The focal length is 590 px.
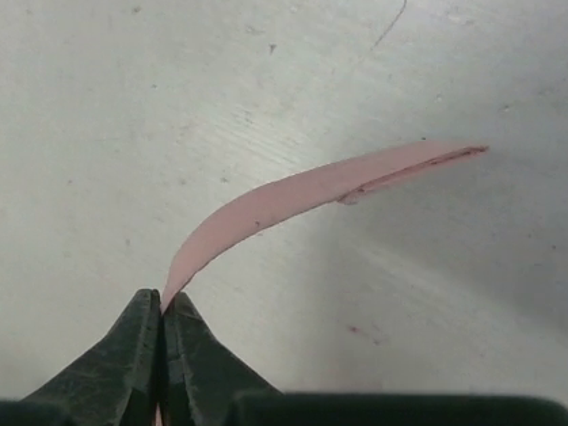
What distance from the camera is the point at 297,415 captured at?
33 mm

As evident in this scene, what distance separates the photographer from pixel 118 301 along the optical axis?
0.829ft

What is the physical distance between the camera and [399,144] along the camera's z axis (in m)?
0.194

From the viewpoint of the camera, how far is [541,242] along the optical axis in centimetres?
18.8

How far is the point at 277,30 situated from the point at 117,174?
87mm

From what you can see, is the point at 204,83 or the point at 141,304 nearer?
the point at 141,304

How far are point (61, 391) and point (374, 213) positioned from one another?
0.467 feet

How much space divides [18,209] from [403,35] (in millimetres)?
182

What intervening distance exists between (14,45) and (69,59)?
0.101 ft

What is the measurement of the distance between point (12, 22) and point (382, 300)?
0.184 metres

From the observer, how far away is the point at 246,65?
20.4 cm

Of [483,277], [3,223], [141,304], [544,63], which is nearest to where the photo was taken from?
[141,304]

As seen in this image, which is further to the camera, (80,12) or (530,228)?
(80,12)

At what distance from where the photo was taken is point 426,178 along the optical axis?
0.194 metres

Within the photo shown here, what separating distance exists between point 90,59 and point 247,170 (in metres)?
0.078

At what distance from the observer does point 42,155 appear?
24.5cm

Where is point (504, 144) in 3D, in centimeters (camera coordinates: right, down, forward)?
(6.2, -2.0, 18.5)

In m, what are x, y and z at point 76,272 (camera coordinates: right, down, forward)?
(-0.094, 0.027, 0.257)

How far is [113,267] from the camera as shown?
0.248 metres

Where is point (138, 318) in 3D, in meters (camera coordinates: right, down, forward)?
(-0.029, 0.021, 0.113)

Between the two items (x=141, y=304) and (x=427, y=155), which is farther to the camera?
(x=427, y=155)

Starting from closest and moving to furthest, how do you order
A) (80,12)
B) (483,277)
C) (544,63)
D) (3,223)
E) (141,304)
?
(141,304) < (544,63) < (483,277) < (80,12) < (3,223)

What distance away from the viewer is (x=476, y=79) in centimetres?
18.2
